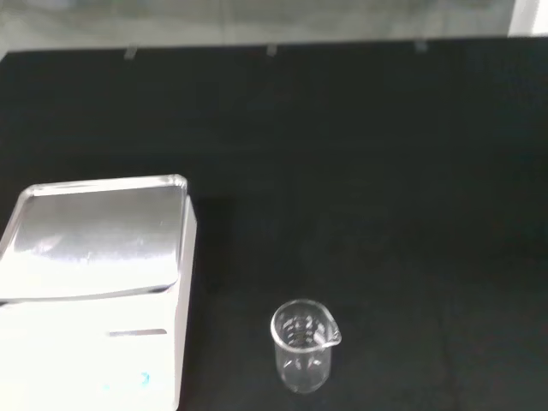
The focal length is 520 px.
Between pixel (413, 47) and pixel (382, 135), the one that comes first in depth is pixel (382, 135).
Between pixel (156, 52) and pixel (474, 175), the nearer to the camera turns out to be pixel (474, 175).
The range from the camera to pixel (516, 230) is 612 millimeters.
Of pixel (344, 217) and pixel (357, 132), the more remote from the camera is pixel (357, 132).
The distance of pixel (344, 217) from pixel (156, 52) is about 521 millimeters.
